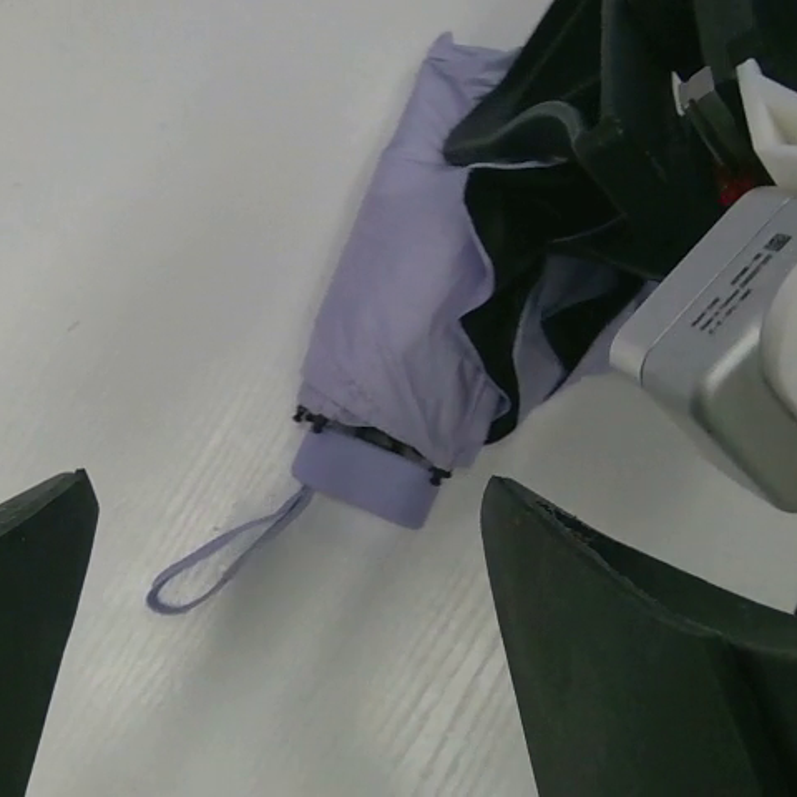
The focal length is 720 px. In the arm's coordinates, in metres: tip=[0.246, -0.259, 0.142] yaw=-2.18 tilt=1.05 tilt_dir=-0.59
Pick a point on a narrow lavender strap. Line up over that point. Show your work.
Narrow lavender strap: at (294, 505)
Going straight down, the gripper lands at: (310, 505)
Error right in the image ≈ -0.006 m
Error up in the image ≈ 0.000 m
Image right, in the arm's axes = (cos(yaw), sin(yaw)) = (cos(-2.18), sin(-2.18)) = (-0.572, -0.820)
Image up, in the arm's axes = (-sin(yaw), cos(yaw)) = (0.820, -0.572)
Move = error right × image right + error up × image up = -0.006 × (-0.572, -0.820) + 0.000 × (0.820, -0.572) = (0.003, 0.005) m
Target = tip + move = (0.246, -0.259) + (0.003, 0.005) = (0.249, -0.254) m
Length of the move = √(0.003² + 0.005²) = 0.006 m
Lined up before the move (within 0.02 m)? 0.006 < 0.02, so yes
